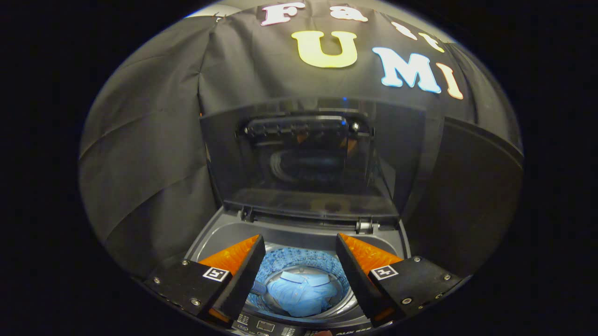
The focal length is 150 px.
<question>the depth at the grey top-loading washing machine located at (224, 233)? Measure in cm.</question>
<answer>Roughly 26.0 centimetres.</answer>
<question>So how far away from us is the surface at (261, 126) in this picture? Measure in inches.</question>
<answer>That's 8.0 inches.</answer>
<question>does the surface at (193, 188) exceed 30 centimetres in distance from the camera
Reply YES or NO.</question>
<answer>YES</answer>
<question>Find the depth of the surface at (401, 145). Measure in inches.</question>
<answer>Looks like 7.0 inches.</answer>
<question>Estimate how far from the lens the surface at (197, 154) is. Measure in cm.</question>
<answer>Roughly 54.6 centimetres.</answer>
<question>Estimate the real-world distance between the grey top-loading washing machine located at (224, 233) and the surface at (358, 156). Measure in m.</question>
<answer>Roughly 0.296 metres in a straight line.</answer>
